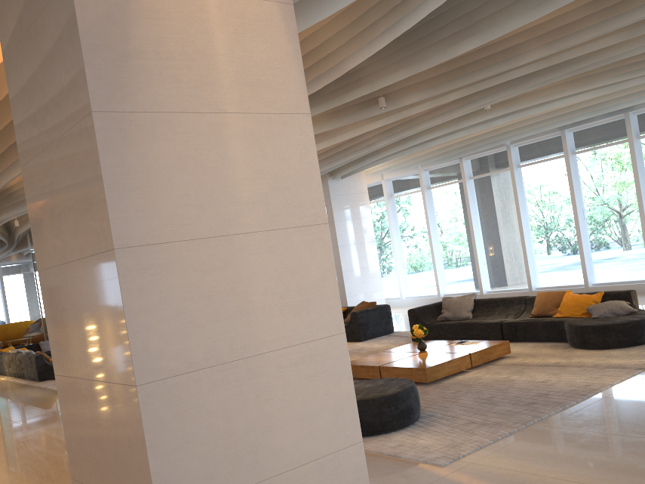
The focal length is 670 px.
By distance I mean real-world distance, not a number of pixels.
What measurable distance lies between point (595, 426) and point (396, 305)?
1307 centimetres

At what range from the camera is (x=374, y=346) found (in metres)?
11.6

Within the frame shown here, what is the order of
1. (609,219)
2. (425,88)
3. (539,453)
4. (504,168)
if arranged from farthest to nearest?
(504,168)
(609,219)
(425,88)
(539,453)

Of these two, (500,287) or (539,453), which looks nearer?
(539,453)

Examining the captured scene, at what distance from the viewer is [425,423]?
6.15 metres

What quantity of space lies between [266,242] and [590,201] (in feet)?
39.1

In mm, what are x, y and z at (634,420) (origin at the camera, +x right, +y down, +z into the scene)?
(2515, 1433, 5326)

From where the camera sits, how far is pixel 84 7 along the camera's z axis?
3.07 m

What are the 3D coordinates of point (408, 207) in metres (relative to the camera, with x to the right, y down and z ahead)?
(2.31, -0.93, 17.95)

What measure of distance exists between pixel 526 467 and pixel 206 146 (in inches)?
125

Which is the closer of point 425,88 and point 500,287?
point 425,88

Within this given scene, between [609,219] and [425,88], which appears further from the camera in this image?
[609,219]

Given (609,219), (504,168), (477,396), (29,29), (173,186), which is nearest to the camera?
(173,186)

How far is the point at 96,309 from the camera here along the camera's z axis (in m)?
3.29

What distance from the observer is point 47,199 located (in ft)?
12.1

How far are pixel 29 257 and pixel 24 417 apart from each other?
1931cm

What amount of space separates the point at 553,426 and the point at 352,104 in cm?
521

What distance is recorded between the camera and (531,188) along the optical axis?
14.9 meters

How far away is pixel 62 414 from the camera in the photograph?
13.0 ft

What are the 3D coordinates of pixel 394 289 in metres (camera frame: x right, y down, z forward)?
(2.03, 1.33, 18.70)

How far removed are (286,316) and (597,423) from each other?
10.7 ft

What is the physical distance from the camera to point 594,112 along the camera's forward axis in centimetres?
1266

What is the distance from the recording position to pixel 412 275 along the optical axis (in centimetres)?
1811
